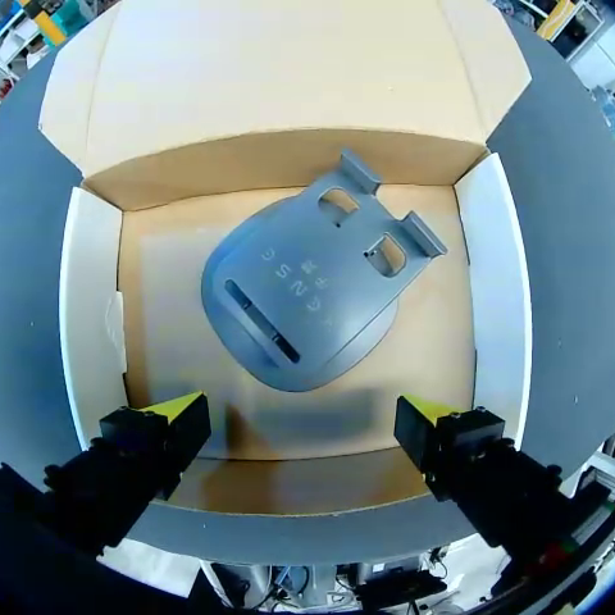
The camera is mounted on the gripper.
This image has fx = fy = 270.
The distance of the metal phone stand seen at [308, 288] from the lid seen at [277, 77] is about 8.3 cm.
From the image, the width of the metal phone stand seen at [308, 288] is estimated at 9.0 cm.
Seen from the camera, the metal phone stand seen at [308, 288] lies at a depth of 10.0 cm.
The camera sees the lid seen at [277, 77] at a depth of 7.5 cm.
